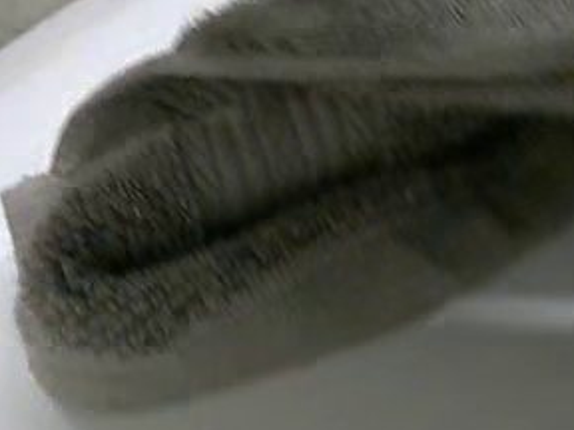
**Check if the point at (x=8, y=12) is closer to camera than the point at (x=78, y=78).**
no

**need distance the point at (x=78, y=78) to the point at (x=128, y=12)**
10.3 cm

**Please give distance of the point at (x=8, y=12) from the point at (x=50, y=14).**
3.6 cm

